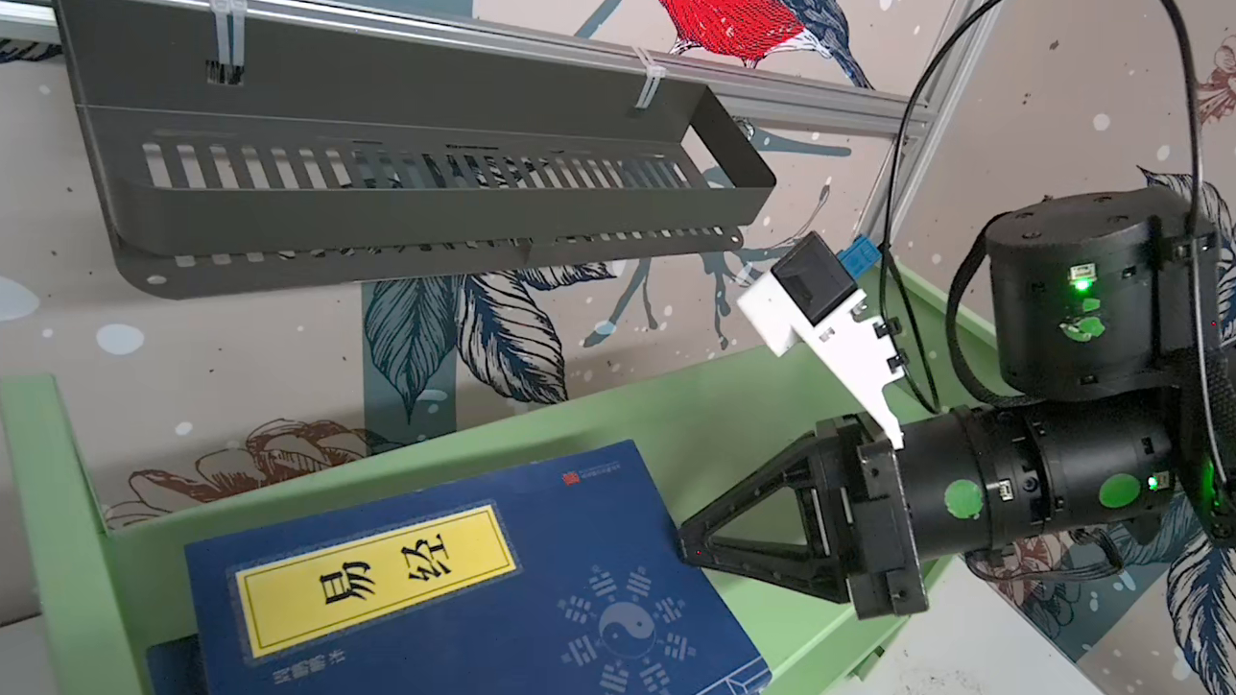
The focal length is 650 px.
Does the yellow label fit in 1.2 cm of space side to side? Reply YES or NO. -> NO
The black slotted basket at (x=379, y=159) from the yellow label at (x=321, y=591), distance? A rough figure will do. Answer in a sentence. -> The straight-line distance between the black slotted basket at (x=379, y=159) and the yellow label at (x=321, y=591) is 27 cm.
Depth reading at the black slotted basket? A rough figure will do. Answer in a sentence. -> The camera sees the black slotted basket at a depth of 40 cm.
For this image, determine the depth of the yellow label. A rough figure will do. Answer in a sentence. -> The camera is separated from the yellow label by 23 cm.
